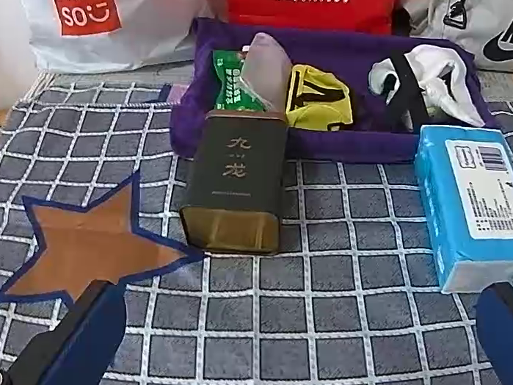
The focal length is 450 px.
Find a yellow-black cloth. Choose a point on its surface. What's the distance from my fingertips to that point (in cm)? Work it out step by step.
Where the fingertips would meet: at (300, 278), depth ≈ 13.1 cm
Yellow-black cloth: at (320, 99), depth ≈ 50.3 cm
Forward = object depth − fingertip depth = 50.3 − 13.1 = 37.2 cm
Right of the fingertips ≈ 2.2 cm
Down from the fingertips ≈ -10.3 cm
Total distance = √(forward² + right² + down²) = √(37.2² + 2.2² + (-10.3)²) = 38.7 cm
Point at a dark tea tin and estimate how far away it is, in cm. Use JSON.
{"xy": [235, 191], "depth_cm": 35.4}
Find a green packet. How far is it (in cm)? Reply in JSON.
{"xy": [232, 88], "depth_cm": 49.2}
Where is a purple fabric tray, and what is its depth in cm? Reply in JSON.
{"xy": [191, 121], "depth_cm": 43.3}
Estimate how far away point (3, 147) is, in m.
0.45
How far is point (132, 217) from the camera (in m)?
0.40
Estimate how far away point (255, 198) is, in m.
0.35
